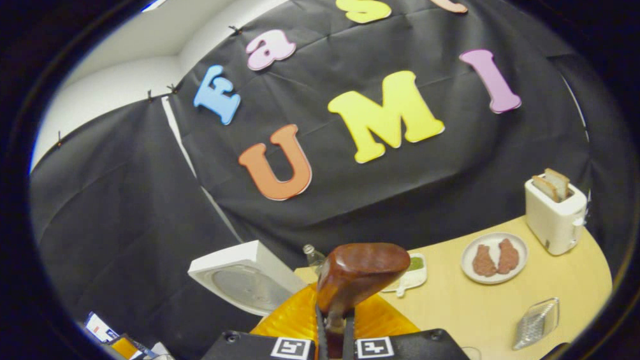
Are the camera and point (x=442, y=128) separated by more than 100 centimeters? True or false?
False

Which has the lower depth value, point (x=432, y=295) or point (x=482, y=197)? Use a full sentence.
Between point (x=432, y=295) and point (x=482, y=197), the one more in the foreground is point (x=432, y=295).

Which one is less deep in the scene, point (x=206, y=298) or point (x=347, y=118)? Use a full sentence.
In this photo, of point (x=206, y=298) and point (x=347, y=118), the one closer to the camera is point (x=347, y=118).

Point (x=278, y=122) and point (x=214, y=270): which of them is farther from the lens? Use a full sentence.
Comparing point (x=214, y=270) and point (x=278, y=122), the more distant object is point (x=278, y=122).

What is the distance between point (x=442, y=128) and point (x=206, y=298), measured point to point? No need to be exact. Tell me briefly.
Straight-line distance, point (x=442, y=128) to point (x=206, y=298): 157 centimeters.

